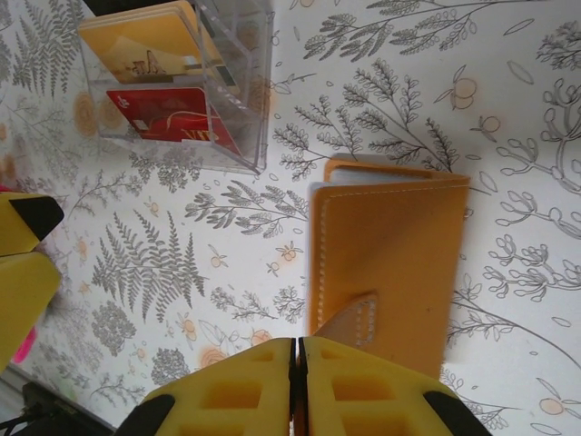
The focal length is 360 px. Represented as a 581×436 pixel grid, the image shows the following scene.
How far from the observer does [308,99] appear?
20.2cm

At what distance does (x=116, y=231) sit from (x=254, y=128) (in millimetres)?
184

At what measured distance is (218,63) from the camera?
0.18 metres

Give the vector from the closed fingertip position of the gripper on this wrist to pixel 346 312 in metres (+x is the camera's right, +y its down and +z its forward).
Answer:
(0.017, -0.003, 0.027)

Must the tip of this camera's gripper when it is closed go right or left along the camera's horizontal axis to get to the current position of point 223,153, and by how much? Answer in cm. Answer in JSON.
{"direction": "left", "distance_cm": 3.9}

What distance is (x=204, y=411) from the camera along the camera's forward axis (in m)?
0.06

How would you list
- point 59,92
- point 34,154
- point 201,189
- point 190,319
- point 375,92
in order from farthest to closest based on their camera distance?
point 34,154 > point 59,92 > point 190,319 > point 201,189 > point 375,92

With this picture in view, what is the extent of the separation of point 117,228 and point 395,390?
1.013ft

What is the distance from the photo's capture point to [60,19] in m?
0.32

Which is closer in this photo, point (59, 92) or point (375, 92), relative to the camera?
point (375, 92)

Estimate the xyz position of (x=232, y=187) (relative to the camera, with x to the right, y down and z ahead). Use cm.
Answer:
(-4.1, -2.0, 24.1)

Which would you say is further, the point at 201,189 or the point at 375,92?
the point at 201,189

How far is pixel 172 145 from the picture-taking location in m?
0.24

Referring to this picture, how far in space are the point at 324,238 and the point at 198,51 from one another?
125 millimetres

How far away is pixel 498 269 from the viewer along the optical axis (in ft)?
0.54

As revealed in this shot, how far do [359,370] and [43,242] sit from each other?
0.44m

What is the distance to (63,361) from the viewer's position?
0.41m

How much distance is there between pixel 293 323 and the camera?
0.759 ft

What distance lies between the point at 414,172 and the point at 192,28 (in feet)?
0.42

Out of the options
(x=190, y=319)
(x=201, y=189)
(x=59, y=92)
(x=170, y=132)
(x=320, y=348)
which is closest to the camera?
(x=320, y=348)

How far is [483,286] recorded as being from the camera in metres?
0.17

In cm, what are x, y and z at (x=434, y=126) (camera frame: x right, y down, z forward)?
(6.8, -4.4, 17.0)

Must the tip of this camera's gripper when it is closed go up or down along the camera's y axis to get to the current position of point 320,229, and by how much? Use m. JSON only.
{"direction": "up", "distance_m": 0.032}

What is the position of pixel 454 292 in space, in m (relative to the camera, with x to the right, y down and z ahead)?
(0.081, 0.038, 0.177)

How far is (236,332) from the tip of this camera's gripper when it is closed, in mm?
178

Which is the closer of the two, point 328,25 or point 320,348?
point 320,348

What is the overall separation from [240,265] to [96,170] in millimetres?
177
